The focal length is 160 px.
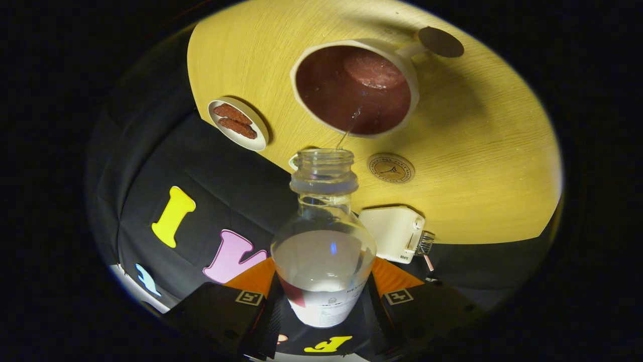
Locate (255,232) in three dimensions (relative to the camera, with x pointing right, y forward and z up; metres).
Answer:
(-0.276, 0.582, -0.199)

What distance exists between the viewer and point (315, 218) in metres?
0.09

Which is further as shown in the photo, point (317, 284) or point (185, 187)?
point (185, 187)

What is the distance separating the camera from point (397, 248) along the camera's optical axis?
0.34m

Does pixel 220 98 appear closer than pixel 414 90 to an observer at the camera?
No

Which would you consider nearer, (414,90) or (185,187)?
(414,90)

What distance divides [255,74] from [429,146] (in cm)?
32.3

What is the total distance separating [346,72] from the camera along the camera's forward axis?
0.14m

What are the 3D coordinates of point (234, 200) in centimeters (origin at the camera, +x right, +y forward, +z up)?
(-36.2, 58.1, -6.0)

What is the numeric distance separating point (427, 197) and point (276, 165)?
0.57m

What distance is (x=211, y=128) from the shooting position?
23.64 inches

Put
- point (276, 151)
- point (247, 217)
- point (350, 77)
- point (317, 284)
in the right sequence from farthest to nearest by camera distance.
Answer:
1. point (247, 217)
2. point (276, 151)
3. point (350, 77)
4. point (317, 284)

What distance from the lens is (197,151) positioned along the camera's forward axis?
1.851 feet

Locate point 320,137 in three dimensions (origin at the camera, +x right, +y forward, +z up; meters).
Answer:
(-0.012, 0.328, 0.121)

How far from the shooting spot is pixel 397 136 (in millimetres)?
236

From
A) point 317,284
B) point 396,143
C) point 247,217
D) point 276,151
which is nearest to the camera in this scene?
point 317,284

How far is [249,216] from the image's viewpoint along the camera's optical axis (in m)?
0.59

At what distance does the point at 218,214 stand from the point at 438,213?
30.75 inches

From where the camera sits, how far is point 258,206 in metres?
0.61

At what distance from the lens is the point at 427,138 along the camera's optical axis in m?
0.21

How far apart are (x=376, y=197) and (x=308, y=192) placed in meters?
0.46

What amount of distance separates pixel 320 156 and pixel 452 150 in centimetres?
24.0

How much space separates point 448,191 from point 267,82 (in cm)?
44.0
